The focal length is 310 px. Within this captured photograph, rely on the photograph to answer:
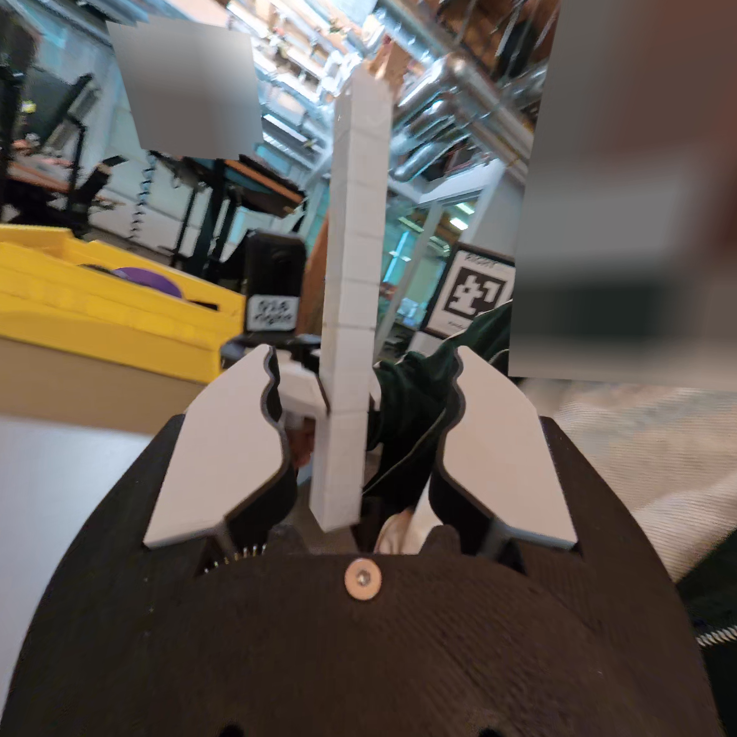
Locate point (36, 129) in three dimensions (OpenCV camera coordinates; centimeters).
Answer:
(-353.4, -254.9, 329.3)

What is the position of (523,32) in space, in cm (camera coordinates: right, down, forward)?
(115.1, -249.3, 229.2)

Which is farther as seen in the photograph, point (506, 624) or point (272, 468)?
point (272, 468)

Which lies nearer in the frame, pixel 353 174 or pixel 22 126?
pixel 353 174

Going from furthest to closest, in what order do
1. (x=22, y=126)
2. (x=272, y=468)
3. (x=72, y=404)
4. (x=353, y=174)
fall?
(x=22, y=126) > (x=72, y=404) > (x=353, y=174) > (x=272, y=468)

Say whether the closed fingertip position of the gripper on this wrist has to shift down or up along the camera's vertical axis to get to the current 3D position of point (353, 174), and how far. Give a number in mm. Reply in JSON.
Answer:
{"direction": "up", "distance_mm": 71}

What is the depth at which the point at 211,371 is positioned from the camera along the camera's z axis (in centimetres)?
41.2

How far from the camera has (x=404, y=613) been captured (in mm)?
46

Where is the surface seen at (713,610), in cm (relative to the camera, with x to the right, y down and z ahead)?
(17.7, 12.4, 15.8)

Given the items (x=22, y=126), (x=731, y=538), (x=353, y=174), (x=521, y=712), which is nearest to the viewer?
(x=521, y=712)

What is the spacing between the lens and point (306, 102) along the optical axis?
3.776m

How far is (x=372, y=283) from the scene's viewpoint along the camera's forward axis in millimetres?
140

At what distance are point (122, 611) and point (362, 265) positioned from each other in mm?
126

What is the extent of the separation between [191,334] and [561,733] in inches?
16.93

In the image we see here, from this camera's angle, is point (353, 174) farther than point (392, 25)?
No

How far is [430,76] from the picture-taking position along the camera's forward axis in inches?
86.52

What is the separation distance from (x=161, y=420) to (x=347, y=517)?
252mm

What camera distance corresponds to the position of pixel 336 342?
5.43 inches

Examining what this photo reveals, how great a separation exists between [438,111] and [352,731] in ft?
10.545

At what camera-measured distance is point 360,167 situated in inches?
5.05

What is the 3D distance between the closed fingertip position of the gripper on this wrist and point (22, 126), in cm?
496.6

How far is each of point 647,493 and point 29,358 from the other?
21.88 inches

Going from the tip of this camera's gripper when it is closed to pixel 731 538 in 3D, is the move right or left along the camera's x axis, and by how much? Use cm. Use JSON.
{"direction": "right", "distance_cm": 20.2}

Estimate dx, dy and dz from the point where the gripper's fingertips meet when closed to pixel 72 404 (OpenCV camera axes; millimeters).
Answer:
(-265, 42, 134)

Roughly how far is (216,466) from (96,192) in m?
4.229

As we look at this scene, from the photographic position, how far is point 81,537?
2.35 inches

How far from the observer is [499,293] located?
96.9 cm
